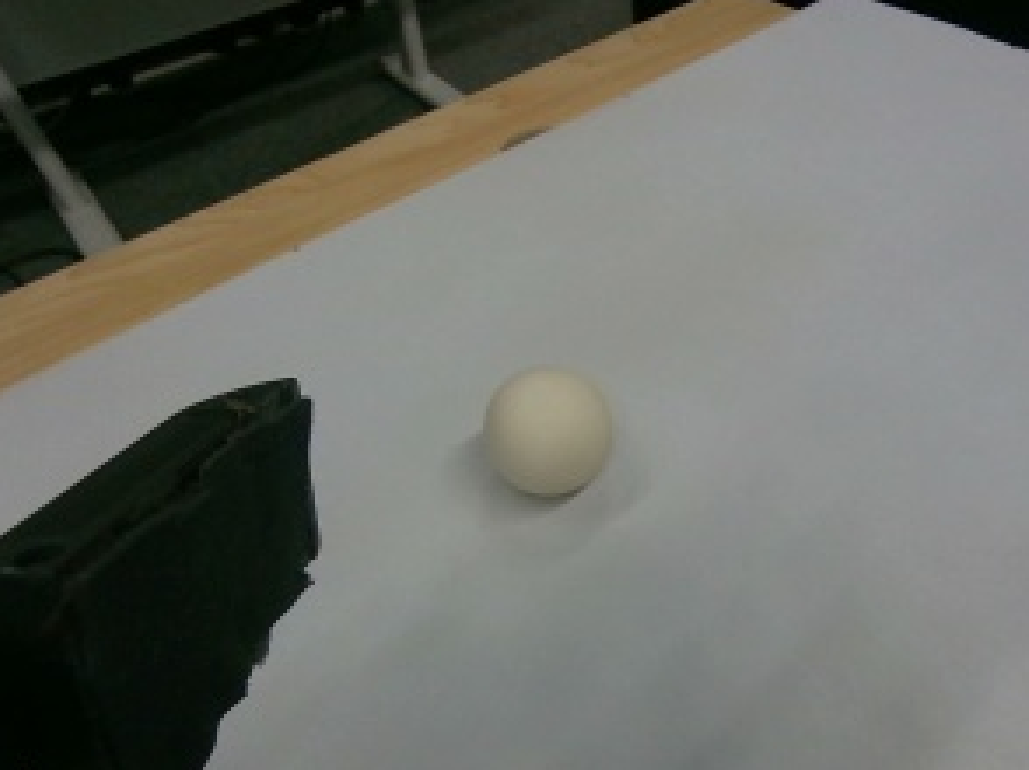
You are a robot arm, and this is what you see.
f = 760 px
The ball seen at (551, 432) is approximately 4cm in width.
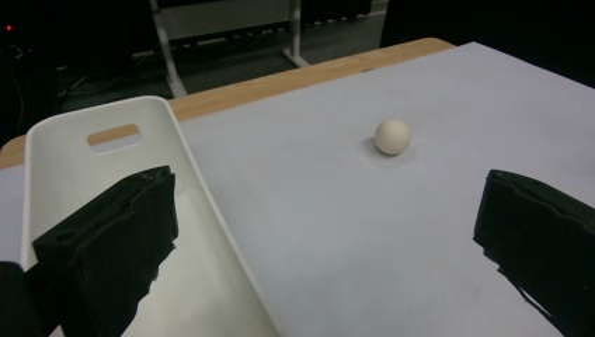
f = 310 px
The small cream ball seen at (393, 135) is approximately 4cm in width.
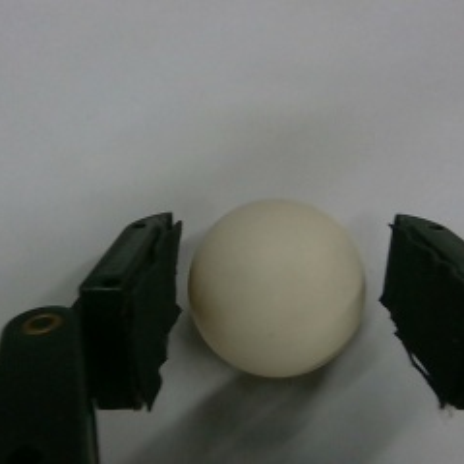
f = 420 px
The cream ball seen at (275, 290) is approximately 3cm in width.
